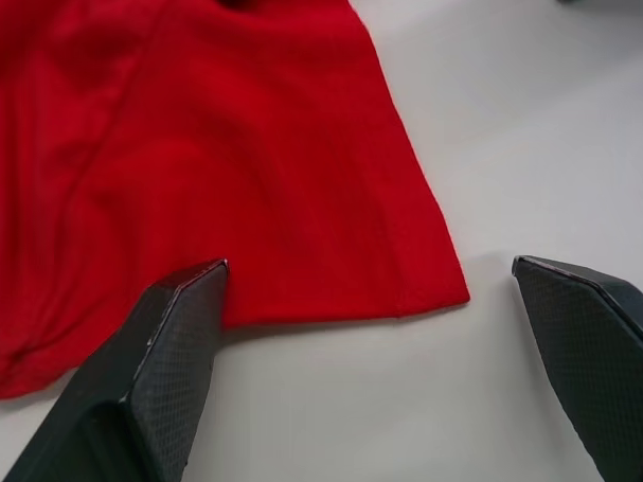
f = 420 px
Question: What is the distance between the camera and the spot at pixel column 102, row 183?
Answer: Approximately 11.3 cm.

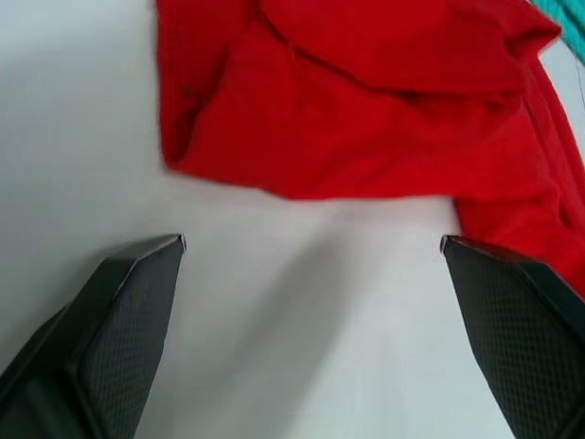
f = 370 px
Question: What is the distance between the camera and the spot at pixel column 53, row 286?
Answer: Approximately 8.1 cm.

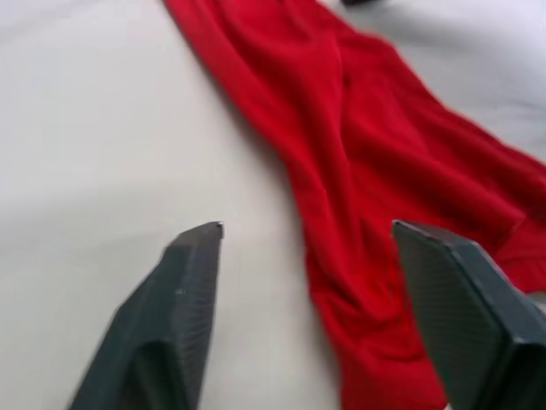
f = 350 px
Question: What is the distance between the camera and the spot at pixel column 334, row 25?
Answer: Approximately 22.5 cm.

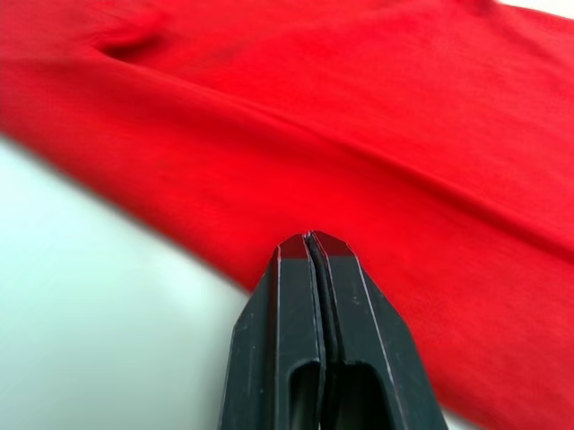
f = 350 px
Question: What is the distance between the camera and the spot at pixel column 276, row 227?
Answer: Approximately 10.2 cm.

